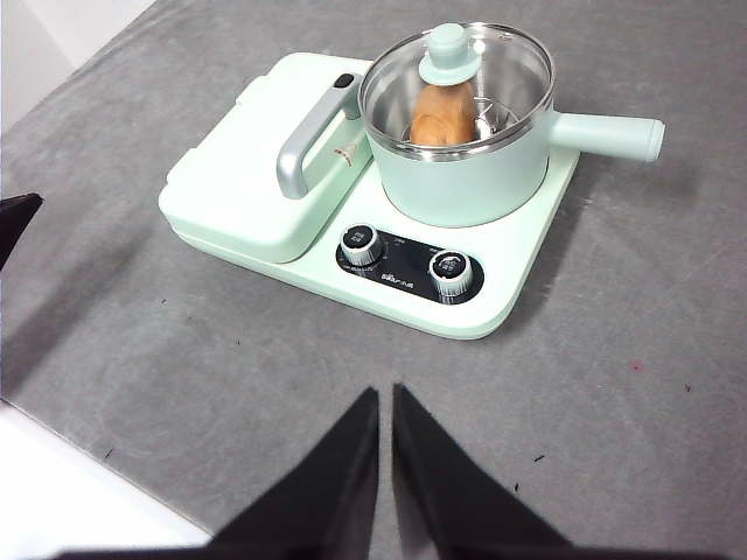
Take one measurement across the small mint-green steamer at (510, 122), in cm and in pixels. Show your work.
Actual size ≈ 15.1 cm
Edges: (473, 23), (536, 190)
Size in the image = √((536 − 473)² + (190 − 23)²) = 178 px
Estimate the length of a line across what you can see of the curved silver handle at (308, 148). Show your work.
Actual size ≈ 13.2 cm
Edges: (281, 189), (359, 75)
Size in the image = √((359 − 281)² + (189 − 75)²) = 138 px
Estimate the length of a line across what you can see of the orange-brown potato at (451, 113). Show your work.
Actual size ≈ 5.1 cm
Edges: (413, 113), (475, 113)
Size in the image = 475 − 413 = 62 px
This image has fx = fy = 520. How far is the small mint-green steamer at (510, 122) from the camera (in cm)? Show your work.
Distance = focal length × actual size ÷ size in the image = 520 × 15.1 ÷ 178 = 44.1 cm
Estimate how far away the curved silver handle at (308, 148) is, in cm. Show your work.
Distance = focal length × actual size ÷ size in the image = 520 × 13.2 ÷ 138 = 49.7 cm
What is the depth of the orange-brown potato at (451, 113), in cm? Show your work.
Distance = focal length × actual size ÷ size in the image = 520 × 5.1 ÷ 62 = 42.8 cm
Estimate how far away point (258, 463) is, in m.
0.429
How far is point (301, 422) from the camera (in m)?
0.441
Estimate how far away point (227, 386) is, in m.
0.476
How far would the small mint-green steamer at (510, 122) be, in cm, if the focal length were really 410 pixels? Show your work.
Distance = focal length × actual size ÷ size in the image = 410 × 15.1 ÷ 178 = 34.8 cm
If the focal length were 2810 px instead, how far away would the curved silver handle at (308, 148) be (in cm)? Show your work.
Distance = focal length × actual size ÷ size in the image = 2810 × 13.2 ÷ 138 = 268.8 cm
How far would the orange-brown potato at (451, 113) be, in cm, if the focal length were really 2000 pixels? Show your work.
Distance = focal length × actual size ÷ size in the image = 2000 × 5.1 ÷ 62 = 164.5 cm
